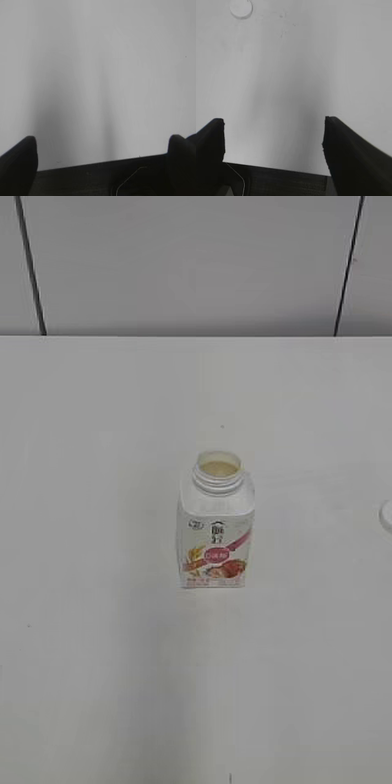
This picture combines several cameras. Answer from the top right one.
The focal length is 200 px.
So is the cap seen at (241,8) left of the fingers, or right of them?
My answer: left.

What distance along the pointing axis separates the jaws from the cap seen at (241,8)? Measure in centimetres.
29 centimetres or so.

